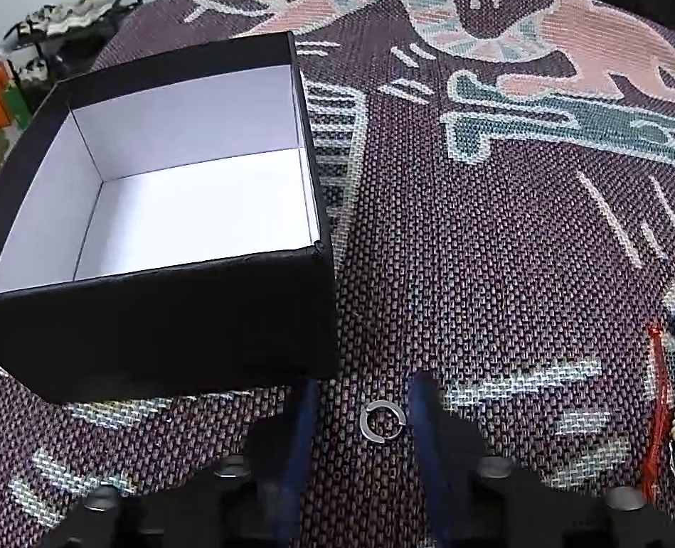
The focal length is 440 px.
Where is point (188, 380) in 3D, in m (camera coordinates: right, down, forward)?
(-0.043, 0.031, 0.119)

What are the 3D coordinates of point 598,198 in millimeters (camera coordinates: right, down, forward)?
(122, -35, 177)

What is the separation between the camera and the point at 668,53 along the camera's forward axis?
0.858ft

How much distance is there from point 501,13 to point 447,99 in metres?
0.142

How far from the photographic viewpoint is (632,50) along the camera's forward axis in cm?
26.9

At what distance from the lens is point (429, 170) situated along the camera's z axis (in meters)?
0.189

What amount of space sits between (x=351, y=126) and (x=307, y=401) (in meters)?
0.147

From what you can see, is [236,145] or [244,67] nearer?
[244,67]

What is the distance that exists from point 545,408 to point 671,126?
23.8 centimetres

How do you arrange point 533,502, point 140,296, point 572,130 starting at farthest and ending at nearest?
point 572,130
point 140,296
point 533,502

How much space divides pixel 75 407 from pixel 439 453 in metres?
0.118

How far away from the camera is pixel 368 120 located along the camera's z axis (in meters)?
0.212

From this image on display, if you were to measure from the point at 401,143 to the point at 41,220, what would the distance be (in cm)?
16.0

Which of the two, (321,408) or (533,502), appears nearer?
(533,502)

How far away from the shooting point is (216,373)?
0.388ft

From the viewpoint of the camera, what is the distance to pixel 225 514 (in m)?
0.068

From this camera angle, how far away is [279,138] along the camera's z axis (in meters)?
0.187

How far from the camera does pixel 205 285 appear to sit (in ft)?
0.286

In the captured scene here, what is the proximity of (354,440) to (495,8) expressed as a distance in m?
0.330

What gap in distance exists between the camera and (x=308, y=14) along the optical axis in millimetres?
298

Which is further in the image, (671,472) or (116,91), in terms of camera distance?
(116,91)

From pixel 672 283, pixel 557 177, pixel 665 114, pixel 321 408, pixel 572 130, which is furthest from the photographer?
pixel 665 114

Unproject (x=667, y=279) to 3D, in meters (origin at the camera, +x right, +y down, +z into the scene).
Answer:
(0.140, 0.003, 0.148)
